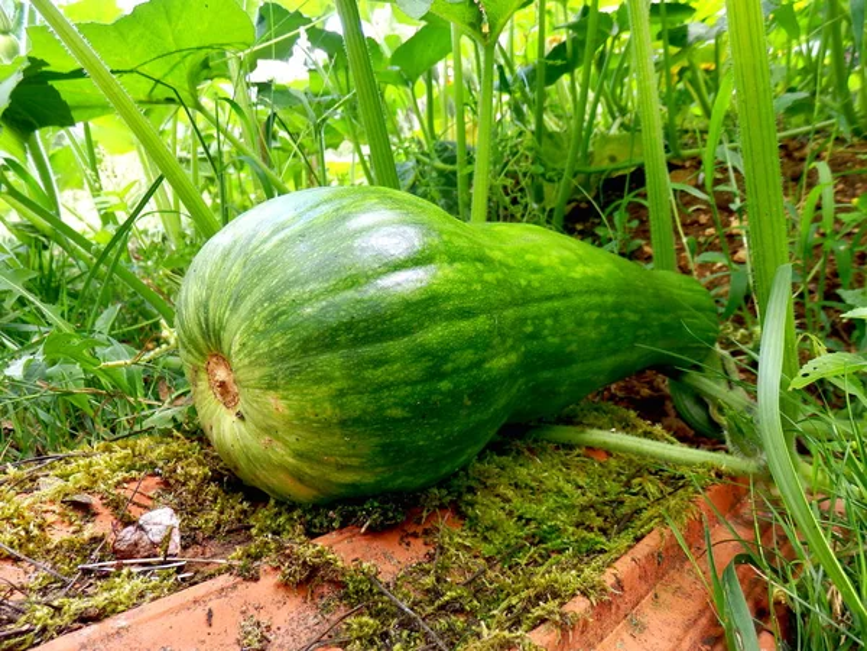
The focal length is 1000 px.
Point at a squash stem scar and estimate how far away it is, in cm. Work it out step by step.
Pixel: (221, 381)
Opposite edges: (211, 353), (233, 408)
Apparent span = sqrt((233 - 211)^2 + (408 - 353)^2) = 59 px
Physical span ≈ 3.0 cm
Depth = focal length * physical span / apparent span = 1000 * 3.0 / 59 = 50.8 cm
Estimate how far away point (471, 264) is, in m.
0.510
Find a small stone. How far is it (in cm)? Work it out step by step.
Pixel: (149, 535)
Opposite edges: (113, 551), (179, 524)
Apparent span = sqrt((179 - 113)^2 + (551 - 524)^2) = 71 px
Physical span ≈ 3.4 cm
Depth = focal length * physical span / apparent span = 1000 * 3.4 / 71 = 47.9 cm
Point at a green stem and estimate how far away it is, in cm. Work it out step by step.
Pixel: (646, 449)
Opposite edges: (533, 428), (765, 469)
Apparent span = sqrt((765 - 533)^2 + (469 - 428)^2) = 236 px
Physical span ≈ 13.3 cm
Depth = focal length * physical span / apparent span = 1000 * 13.3 / 236 = 56.4 cm
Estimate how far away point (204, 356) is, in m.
0.523
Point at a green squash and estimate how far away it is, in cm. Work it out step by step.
Pixel: (406, 336)
Opposite edges: (185, 358), (714, 310)
Apparent span = sqrt((714 - 185)^2 + (358 - 310)^2) = 531 px
Physical span ≈ 26.2 cm
Depth = focal length * physical span / apparent span = 1000 * 26.2 / 531 = 49.3 cm
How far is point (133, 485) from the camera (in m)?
0.522
